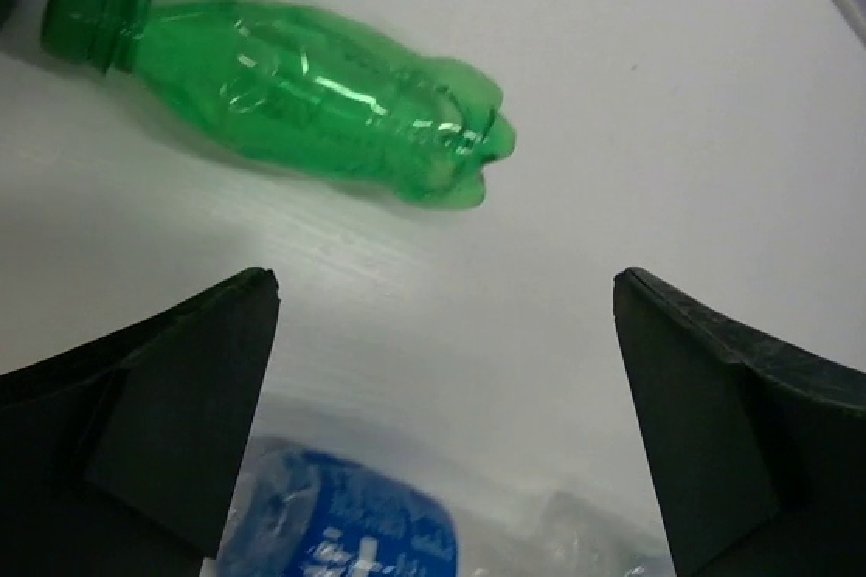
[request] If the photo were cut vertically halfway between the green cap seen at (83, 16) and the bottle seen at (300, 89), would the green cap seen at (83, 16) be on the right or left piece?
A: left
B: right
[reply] A
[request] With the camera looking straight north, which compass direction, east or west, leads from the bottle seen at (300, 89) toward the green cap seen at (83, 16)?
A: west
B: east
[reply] A
